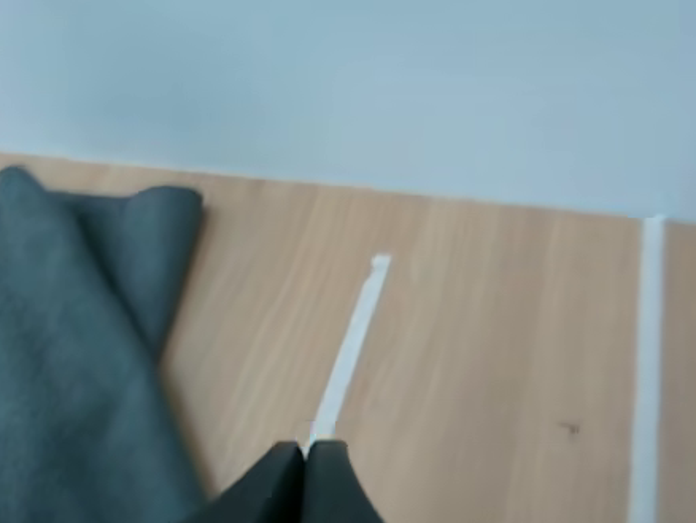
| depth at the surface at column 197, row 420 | 355 millimeters |
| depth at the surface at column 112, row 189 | 500 millimeters |
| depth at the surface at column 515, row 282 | 378 millimeters |
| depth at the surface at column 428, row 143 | 392 millimeters |
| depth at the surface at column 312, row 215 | 444 millimeters |
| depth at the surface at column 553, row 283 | 373 millimeters |
